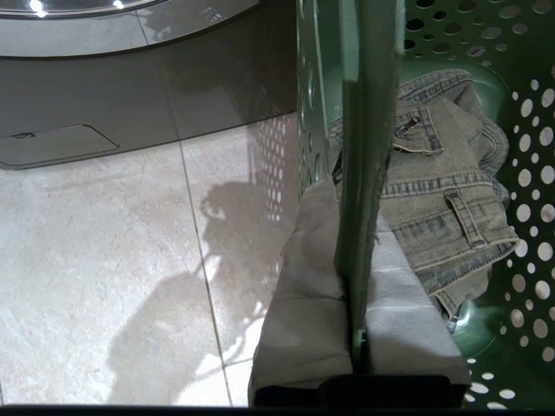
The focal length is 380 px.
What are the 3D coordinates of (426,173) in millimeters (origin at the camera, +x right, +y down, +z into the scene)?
(124, -29, 306)

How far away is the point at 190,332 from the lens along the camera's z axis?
0.644 m

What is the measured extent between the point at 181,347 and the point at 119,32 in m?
0.490

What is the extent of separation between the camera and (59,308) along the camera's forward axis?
0.642 m

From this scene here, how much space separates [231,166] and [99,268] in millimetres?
285

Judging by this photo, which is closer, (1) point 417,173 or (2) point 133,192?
(1) point 417,173

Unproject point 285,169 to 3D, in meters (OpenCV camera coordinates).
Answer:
(0.014, -0.073, 0.700)

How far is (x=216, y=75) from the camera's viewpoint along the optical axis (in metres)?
0.483

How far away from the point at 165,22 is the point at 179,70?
97 millimetres

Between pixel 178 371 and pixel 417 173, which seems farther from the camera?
pixel 178 371

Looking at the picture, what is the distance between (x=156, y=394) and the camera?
2.052 ft

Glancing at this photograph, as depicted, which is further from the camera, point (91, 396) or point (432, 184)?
point (91, 396)

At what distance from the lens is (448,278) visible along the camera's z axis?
29.5 centimetres

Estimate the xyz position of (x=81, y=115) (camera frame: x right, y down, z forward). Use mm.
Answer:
(-253, -120, 503)

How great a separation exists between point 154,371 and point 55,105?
0.432 metres

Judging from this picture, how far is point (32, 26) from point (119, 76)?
0.383 ft

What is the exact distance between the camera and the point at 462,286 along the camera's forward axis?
32.6 centimetres

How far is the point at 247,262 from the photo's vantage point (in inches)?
26.34

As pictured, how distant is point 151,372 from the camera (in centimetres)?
63.1

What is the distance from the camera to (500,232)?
293 millimetres

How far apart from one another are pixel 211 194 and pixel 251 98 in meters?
0.194
